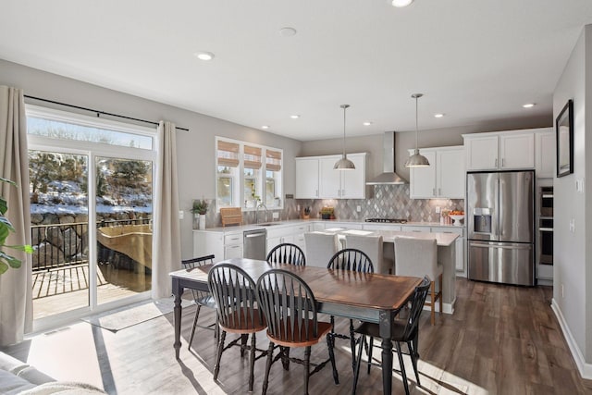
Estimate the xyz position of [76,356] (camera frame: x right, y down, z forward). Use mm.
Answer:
(-1942, 1406, 3180)

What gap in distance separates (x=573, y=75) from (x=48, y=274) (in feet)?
18.4

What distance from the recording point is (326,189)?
7789mm

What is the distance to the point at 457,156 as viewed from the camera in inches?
251

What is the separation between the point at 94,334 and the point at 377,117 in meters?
4.90

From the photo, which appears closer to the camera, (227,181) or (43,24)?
(43,24)

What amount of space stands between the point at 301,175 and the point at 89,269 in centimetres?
479

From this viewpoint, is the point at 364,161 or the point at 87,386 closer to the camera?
the point at 87,386

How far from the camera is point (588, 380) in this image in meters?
2.79

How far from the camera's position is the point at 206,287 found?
2.95m

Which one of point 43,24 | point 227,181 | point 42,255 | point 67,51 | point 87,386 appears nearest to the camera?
point 87,386

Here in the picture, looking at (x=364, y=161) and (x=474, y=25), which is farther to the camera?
(x=364, y=161)

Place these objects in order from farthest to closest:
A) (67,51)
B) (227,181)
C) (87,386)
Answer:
(227,181), (67,51), (87,386)

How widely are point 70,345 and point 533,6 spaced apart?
15.5ft

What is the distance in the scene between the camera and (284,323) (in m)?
2.40

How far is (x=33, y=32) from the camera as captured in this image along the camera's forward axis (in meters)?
2.87

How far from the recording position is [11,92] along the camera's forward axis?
3402mm

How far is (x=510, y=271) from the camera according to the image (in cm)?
560

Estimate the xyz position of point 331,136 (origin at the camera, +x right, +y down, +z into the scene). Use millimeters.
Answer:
(775, -1328, 7824)

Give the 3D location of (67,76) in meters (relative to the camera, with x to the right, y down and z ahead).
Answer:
(-2.47, -1.31, 3.90)

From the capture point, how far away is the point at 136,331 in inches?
147

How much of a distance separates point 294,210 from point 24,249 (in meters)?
6.36

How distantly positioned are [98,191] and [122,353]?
203 centimetres
